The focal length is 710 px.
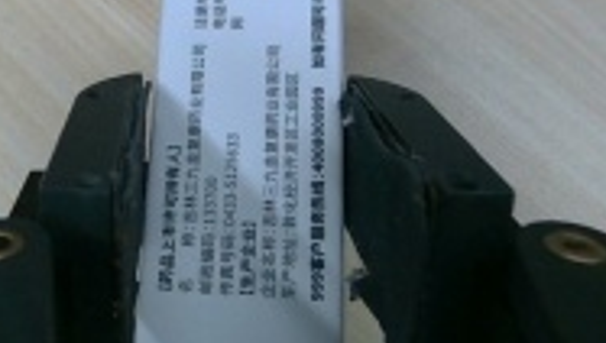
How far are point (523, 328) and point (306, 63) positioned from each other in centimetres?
4.2

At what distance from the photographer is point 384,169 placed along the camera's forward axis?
84 mm

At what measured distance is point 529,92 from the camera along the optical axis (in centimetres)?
20.6

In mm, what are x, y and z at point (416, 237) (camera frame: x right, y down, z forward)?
(11, 7, 78)

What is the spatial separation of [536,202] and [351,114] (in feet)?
0.396

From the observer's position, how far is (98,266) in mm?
74

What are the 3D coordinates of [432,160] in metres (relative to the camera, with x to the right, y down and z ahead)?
(0.014, -0.001, 0.080)

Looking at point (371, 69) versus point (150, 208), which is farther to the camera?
point (371, 69)

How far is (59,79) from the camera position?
196mm

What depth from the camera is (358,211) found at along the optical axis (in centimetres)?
9.3

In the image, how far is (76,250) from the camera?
0.240 ft

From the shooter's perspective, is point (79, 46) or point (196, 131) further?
point (79, 46)

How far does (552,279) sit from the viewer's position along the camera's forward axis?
70 mm

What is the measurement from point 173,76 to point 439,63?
0.127 m

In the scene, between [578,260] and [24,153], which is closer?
[578,260]

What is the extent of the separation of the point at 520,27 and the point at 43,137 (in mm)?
139

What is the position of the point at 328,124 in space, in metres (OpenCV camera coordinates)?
(0.003, -0.006, 0.093)

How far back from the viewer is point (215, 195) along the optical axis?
0.090 meters

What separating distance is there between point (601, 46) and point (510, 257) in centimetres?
15.4

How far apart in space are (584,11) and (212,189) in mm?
159

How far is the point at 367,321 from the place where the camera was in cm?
19.1
